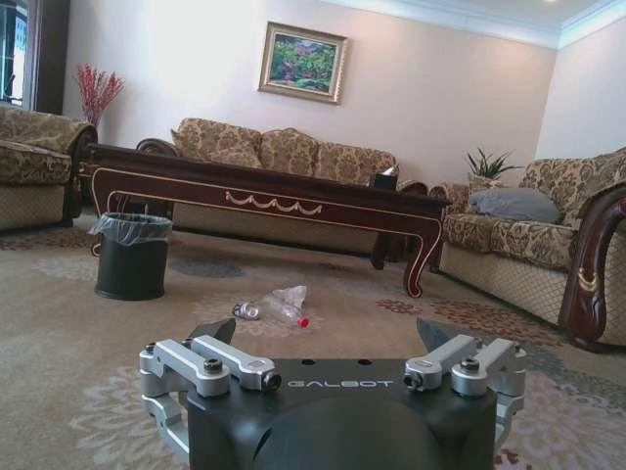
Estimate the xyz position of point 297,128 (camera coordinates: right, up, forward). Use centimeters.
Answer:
(-10.1, 108.1, 379.6)

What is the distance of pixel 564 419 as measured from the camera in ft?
2.918

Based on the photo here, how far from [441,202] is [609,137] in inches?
95.59

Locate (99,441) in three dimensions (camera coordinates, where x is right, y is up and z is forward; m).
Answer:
(-0.324, -0.315, 0.589)

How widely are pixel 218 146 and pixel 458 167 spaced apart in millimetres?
2422

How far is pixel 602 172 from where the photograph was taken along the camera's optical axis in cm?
222.6

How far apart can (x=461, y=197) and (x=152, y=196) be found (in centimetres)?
204.4

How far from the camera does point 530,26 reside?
151.70 inches

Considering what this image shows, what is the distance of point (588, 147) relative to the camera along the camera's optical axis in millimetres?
3361

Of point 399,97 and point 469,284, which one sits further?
point 399,97

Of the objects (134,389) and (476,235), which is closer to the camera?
(134,389)

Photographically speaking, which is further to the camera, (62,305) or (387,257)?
(387,257)

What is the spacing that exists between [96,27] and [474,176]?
3.576 m

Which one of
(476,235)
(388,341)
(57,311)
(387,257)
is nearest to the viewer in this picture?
(57,311)

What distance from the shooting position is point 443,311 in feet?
5.654

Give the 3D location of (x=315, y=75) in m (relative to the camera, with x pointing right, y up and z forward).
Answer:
(0.073, 1.583, 3.732)

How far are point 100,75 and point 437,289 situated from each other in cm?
346.0

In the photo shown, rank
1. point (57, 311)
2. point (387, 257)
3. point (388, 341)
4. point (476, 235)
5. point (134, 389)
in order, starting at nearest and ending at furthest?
point (134, 389) < point (57, 311) < point (388, 341) < point (476, 235) < point (387, 257)

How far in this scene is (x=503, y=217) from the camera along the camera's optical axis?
2265mm

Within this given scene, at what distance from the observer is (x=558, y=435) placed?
0.816m

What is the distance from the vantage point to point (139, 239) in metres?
1.226

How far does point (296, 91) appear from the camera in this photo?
3738 mm

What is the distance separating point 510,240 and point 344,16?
9.434 ft
